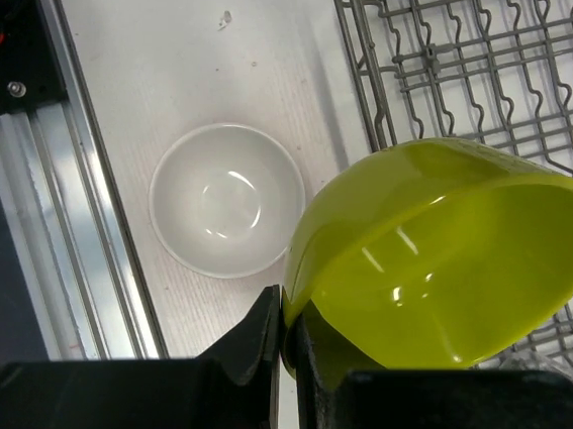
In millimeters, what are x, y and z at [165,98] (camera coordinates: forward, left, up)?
(357, 108, 103)

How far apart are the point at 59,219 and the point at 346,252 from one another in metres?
0.321

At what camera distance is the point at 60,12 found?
0.356m

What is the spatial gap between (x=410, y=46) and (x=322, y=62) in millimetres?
83

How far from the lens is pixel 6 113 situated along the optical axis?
1.111 feet

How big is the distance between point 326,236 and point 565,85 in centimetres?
38.4

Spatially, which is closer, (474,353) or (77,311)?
(474,353)

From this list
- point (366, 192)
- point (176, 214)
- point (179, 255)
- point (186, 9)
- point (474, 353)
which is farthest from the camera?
point (186, 9)

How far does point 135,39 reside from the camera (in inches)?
14.11

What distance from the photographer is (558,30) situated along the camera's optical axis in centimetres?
37.7

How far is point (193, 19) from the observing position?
0.363m

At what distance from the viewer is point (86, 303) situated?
338 mm

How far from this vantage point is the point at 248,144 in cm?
31.9

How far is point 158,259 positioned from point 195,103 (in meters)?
0.143

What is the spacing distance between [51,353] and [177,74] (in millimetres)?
266

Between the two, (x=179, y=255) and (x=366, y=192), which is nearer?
(x=366, y=192)

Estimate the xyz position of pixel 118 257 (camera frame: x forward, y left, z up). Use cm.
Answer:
(34.2, 14.5, -3.8)

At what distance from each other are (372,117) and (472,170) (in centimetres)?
27.8

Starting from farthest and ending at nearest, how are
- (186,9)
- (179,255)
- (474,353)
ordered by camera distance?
(186,9) → (179,255) → (474,353)

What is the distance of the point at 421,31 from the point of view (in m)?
0.370

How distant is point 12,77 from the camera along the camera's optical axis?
33.4 cm

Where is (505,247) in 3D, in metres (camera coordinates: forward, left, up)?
(0.160, -0.089, -0.014)

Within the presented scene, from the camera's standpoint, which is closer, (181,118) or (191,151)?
(191,151)
